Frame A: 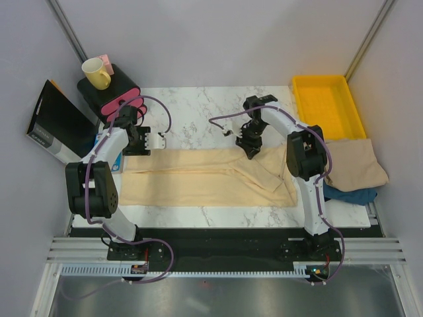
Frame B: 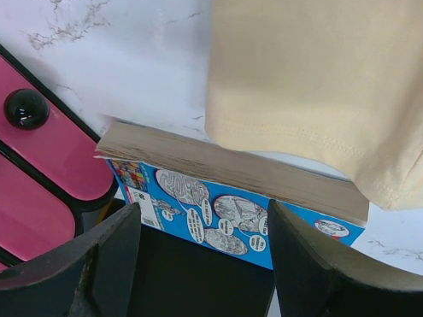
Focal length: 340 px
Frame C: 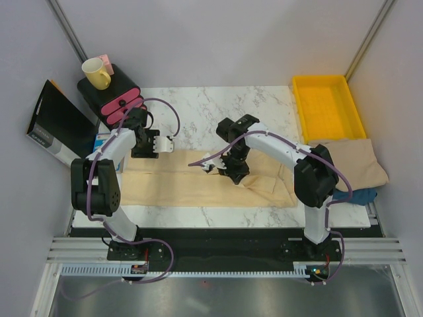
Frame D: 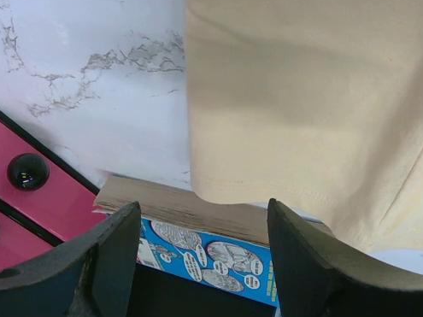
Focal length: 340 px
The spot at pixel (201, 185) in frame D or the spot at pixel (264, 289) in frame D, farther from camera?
the spot at pixel (264, 289) in frame D
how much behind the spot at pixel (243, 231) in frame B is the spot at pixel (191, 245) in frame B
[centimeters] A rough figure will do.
around 7 cm
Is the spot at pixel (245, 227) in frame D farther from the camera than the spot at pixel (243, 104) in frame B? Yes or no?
yes
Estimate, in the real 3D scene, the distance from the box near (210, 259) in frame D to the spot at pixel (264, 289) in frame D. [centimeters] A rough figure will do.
around 6 cm
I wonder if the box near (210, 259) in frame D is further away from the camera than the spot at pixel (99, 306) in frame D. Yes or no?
yes
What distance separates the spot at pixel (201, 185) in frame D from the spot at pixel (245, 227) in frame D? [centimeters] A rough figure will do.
around 5 cm
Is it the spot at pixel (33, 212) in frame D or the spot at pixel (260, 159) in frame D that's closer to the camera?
the spot at pixel (260, 159) in frame D
